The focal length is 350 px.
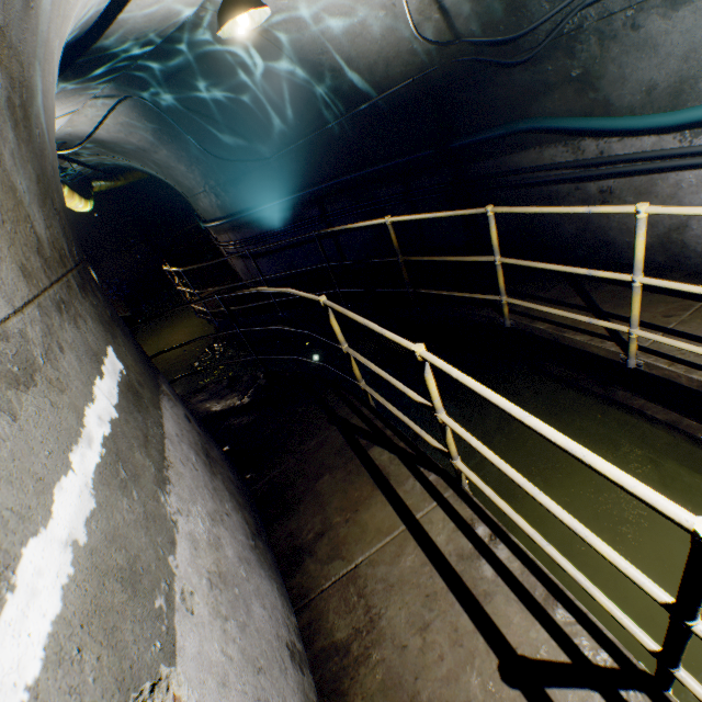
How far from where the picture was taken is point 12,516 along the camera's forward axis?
76 centimetres

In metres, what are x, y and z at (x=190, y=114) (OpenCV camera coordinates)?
(-2.48, -3.64, 5.41)

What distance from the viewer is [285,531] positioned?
9.03 feet

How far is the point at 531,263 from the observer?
10.4ft

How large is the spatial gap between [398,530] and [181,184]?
7761mm

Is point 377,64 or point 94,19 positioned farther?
point 377,64

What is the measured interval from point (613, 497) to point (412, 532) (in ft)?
6.35

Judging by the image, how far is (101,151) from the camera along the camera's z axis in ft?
22.9

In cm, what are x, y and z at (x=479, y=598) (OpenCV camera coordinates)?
(72, 138, 196)

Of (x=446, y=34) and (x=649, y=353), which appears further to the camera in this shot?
(x=446, y=34)

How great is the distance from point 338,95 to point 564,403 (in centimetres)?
489

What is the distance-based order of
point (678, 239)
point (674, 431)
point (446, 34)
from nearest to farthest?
point (674, 431), point (678, 239), point (446, 34)

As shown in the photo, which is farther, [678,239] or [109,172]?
[109,172]

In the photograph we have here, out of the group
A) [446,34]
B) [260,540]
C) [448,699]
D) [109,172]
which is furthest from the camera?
[109,172]

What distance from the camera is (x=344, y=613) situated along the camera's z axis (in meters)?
2.14

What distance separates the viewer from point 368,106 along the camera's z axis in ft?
15.8

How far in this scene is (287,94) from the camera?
16.4ft

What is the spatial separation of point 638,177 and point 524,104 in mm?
1357

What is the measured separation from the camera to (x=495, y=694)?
164 centimetres

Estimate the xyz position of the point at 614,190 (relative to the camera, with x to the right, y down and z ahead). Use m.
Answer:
(2.69, -1.64, 3.58)

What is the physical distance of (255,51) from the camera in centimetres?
440

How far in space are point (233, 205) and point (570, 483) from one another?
23.0 ft

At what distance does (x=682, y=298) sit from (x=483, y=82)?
117 inches
